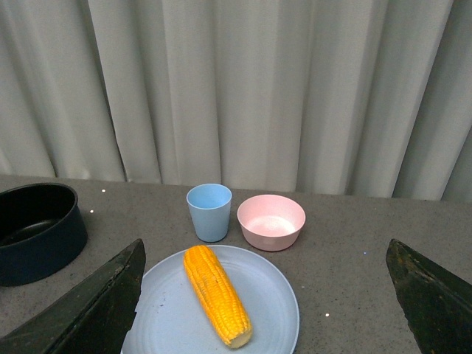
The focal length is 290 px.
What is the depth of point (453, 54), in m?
0.513
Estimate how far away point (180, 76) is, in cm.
54.3
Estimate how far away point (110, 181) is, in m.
0.708
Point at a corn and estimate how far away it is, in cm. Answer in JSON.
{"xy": [220, 302], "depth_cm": 36.0}
